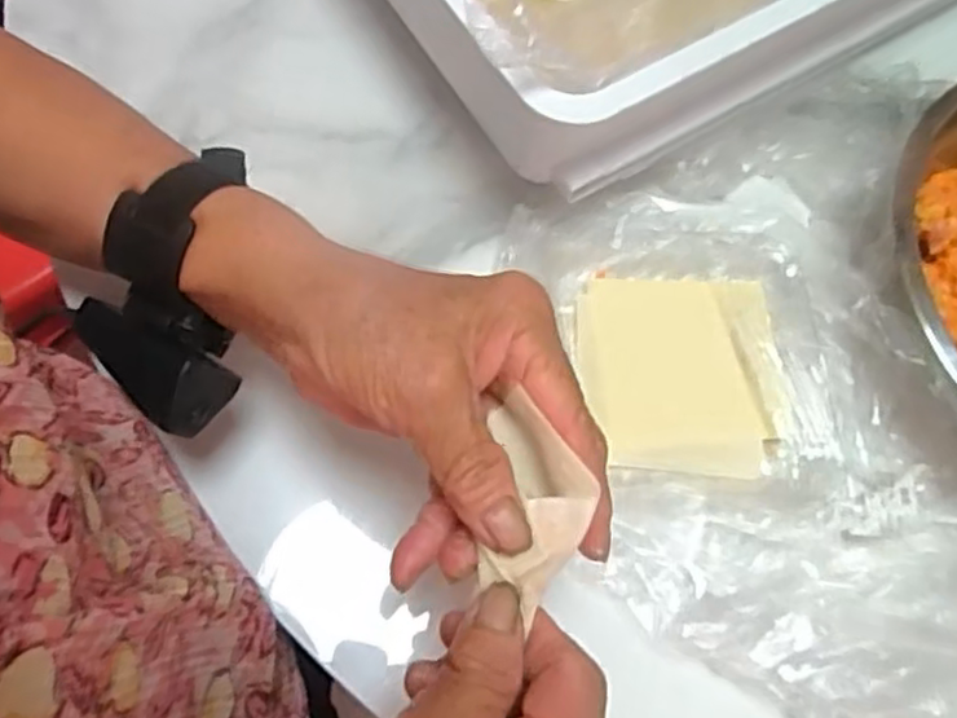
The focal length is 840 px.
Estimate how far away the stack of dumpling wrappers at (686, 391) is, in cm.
39.8
